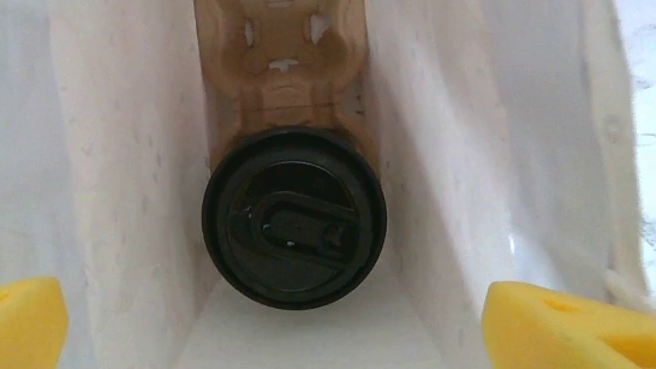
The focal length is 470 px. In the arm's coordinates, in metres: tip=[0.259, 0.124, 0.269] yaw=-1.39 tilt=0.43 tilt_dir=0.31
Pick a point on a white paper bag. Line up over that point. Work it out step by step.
White paper bag: at (67, 129)
Spot straight below the gripper: (292, 200)
Error right in the image: about -0.064 m
Error up in the image: about 0.034 m
Image right, in the arm's axes = (cos(yaw), sin(yaw)) = (cos(-1.39), sin(-1.39)) = (0.180, -0.984)
Image up, in the arm's axes = (-sin(yaw), cos(yaw)) = (0.984, 0.180)
Move = error right * image right + error up * image up = -0.064 * (0.180, -0.984) + 0.034 * (0.984, 0.180) = (0.022, 0.069) m
Target = tip + move = (0.259, 0.124) + (0.022, 0.069) = (0.281, 0.193) m
Distance to move = sqrt(0.022^2 + 0.069^2) = 0.072 m
Lined up before moving (within 0.02 m)? 0.072 >= 0.02, so no
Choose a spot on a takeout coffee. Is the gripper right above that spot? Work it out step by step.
Takeout coffee: at (293, 234)
Spot straight below the gripper: (292, 200)
Error right in the image: about 0.001 m
Error up in the image: about -0.015 m
Image right, in the arm's axes = (cos(yaw), sin(yaw)) = (cos(-1.39), sin(-1.39)) = (0.180, -0.984)
Image up, in the arm's axes = (-sin(yaw), cos(yaw)) = (0.984, 0.180)
Move = error right * image right + error up * image up = 0.001 * (0.180, -0.984) + (-0.015) * (0.984, 0.180) = (-0.015, -0.004) m
Target = tip + move = (0.259, 0.124) + (-0.015, -0.004) = (0.244, 0.120) m
Distance to move = sqrt((-0.015)^2 + (-0.004)^2) = 0.016 m
Lined up (within 0.02 m)? 0.016 < 0.02, so yes
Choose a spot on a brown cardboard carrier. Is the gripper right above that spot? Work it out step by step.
Brown cardboard carrier: at (278, 87)
Spot straight below the gripper: (292, 200)
Error right in the image: about -0.012 m
Error up in the image: about 0.058 m
Image right, in the arm's axes = (cos(yaw), sin(yaw)) = (cos(-1.39), sin(-1.39)) = (0.180, -0.984)
Image up, in the arm's axes = (-sin(yaw), cos(yaw)) = (0.984, 0.180)
Move = error right * image right + error up * image up = -0.012 * (0.180, -0.984) + 0.058 * (0.984, 0.180) = (0.055, 0.022) m
Target = tip + move = (0.259, 0.124) + (0.055, 0.022) = (0.314, 0.146) m
Distance to move = sqrt(0.055^2 + 0.022^2) = 0.059 m
Lined up (within 0.02 m)? 0.059 >= 0.02, so no
